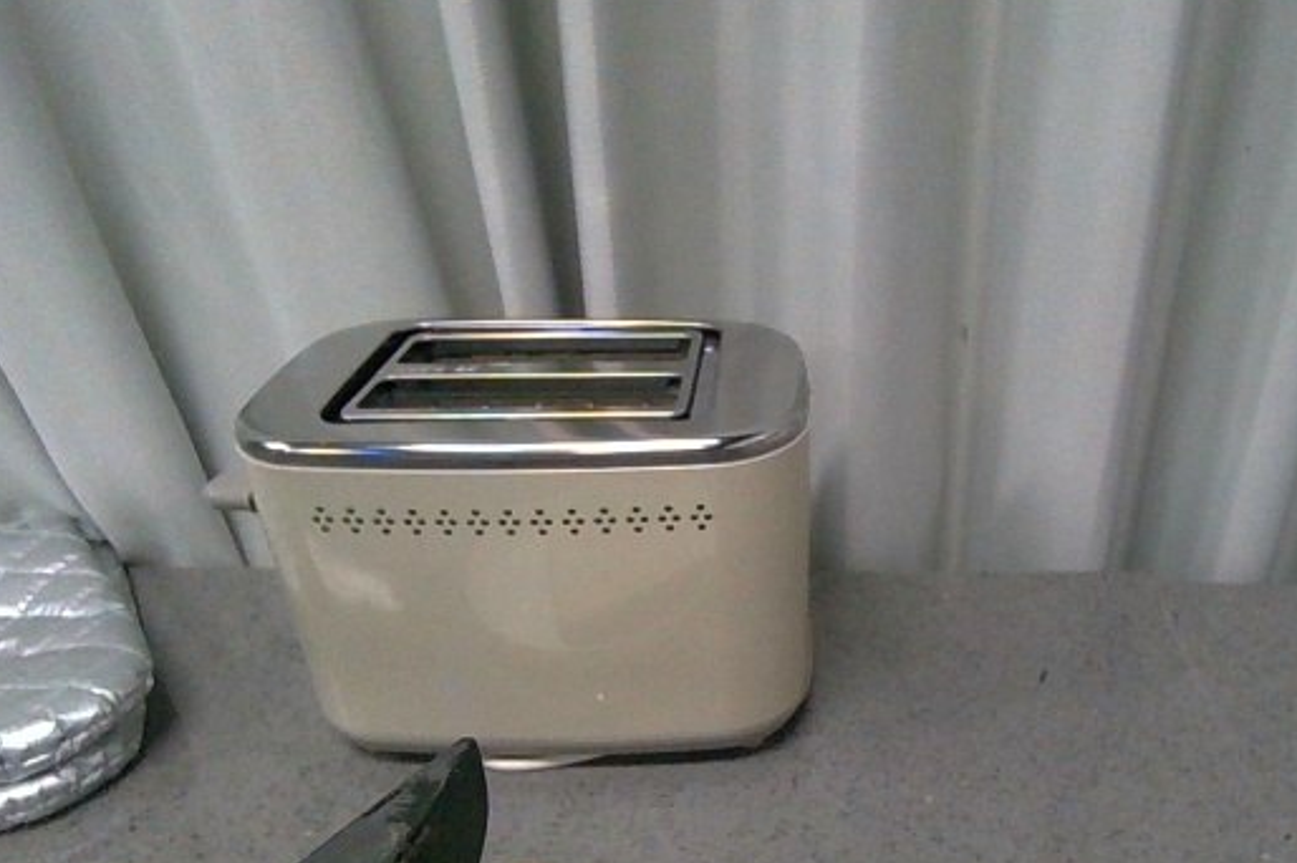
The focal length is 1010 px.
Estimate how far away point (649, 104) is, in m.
0.549
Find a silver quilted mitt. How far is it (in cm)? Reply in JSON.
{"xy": [69, 657], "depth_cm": 51.4}
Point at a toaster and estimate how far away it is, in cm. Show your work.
Location: (538, 523)
Endpoints: (272, 543), (809, 536)
Span in the image = √((809 - 272)² + (543 - 536)²) = 537 px
Actual span ≈ 23.6 cm
Distance = focal length · actual span / span in the image = 1010 · 23.6 / 537 = 44.4 cm
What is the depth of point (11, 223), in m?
0.542
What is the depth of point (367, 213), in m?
0.546
